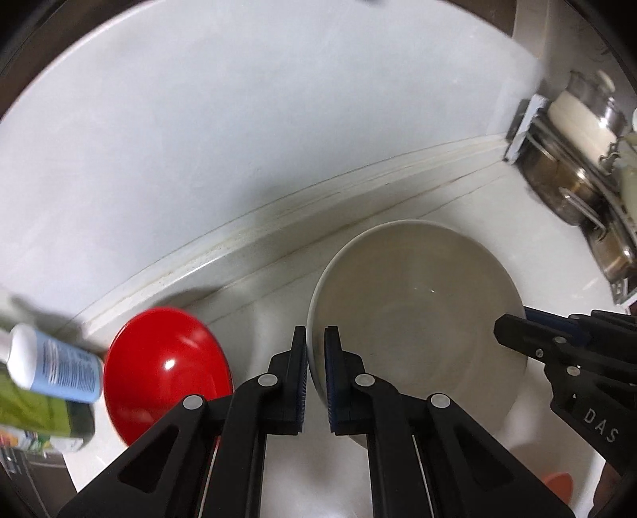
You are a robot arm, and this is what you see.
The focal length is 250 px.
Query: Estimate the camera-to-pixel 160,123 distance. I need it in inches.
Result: about 4.2 inches
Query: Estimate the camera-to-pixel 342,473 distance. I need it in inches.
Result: about 5.9 inches
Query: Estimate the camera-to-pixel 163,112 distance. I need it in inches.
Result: about 4.0 inches
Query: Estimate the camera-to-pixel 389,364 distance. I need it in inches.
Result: about 5.8 inches
